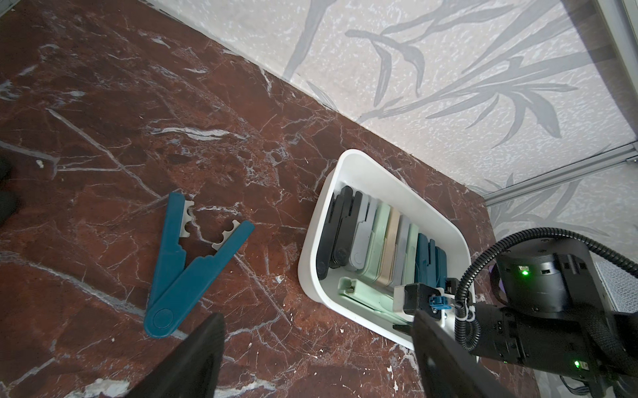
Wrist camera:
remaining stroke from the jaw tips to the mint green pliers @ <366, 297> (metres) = 0.153
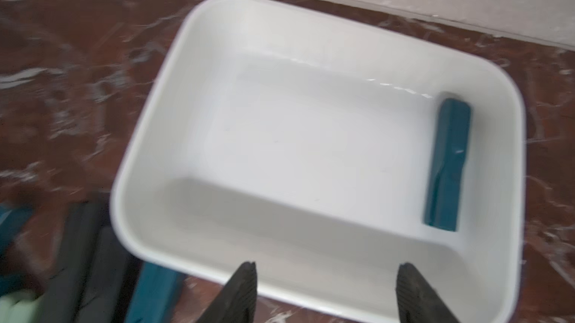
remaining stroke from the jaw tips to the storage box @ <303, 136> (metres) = 0.206
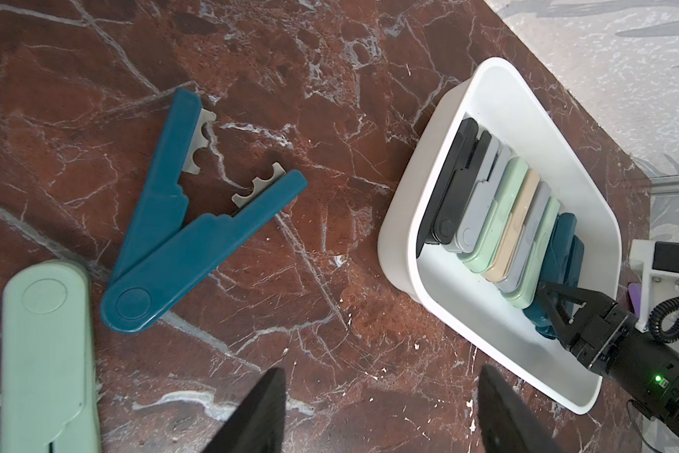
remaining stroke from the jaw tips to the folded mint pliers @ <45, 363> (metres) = 0.051
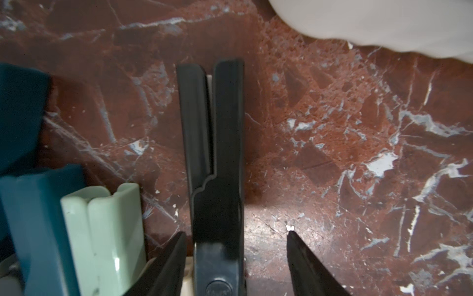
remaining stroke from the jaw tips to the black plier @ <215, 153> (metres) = 0.018
